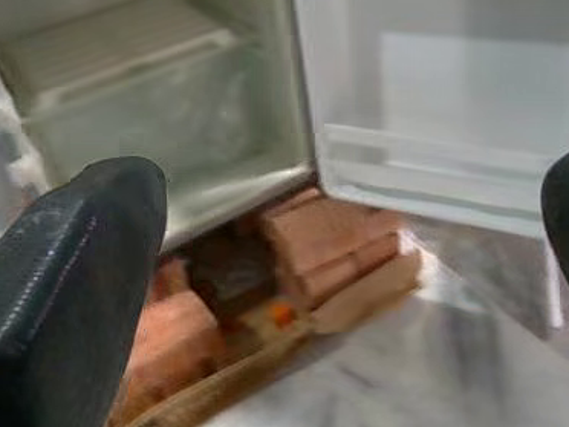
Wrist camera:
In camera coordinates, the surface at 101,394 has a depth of 3.1 in.
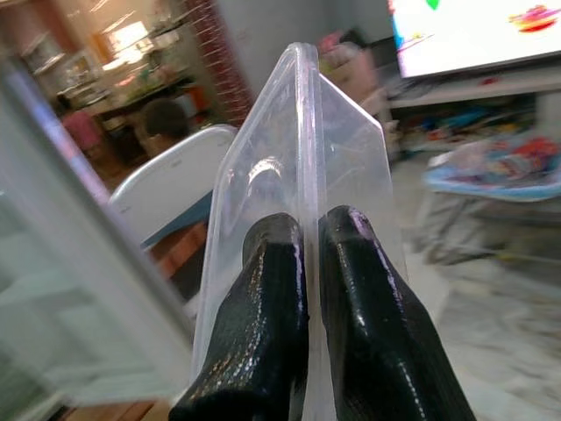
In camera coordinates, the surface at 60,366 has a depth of 32.8 in.
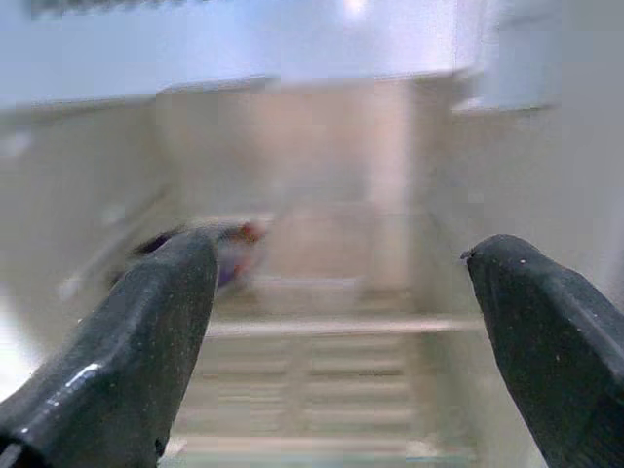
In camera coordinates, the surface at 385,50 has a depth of 9.0 in.
